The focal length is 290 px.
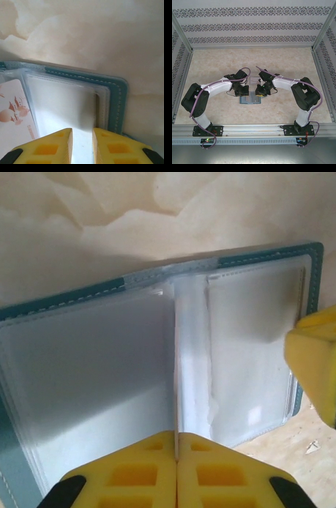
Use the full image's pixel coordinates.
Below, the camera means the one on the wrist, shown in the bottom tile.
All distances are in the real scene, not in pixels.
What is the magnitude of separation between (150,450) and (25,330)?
5.9 centimetres

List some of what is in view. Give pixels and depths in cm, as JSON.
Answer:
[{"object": "table", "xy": [93, 207], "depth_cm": 9.4}]

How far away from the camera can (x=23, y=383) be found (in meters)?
0.106

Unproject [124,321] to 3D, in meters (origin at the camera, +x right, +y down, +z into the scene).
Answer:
(-0.017, -0.007, 0.111)

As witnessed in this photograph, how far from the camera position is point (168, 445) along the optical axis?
0.262ft

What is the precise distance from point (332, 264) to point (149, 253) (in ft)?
0.330

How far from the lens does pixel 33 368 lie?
0.344 ft

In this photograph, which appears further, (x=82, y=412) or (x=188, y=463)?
(x=82, y=412)

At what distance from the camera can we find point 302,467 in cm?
21.5

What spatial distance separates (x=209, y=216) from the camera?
0.111 meters

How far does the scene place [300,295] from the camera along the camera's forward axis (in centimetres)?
14.0

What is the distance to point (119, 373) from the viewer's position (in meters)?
0.119

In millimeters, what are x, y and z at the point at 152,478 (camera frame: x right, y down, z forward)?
(-4, 34, 71)

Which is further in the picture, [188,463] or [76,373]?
[76,373]

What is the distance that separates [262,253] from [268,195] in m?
0.023

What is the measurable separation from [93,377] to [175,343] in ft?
0.118

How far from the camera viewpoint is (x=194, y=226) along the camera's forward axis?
4.34 inches

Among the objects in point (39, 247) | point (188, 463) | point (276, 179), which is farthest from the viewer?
point (276, 179)
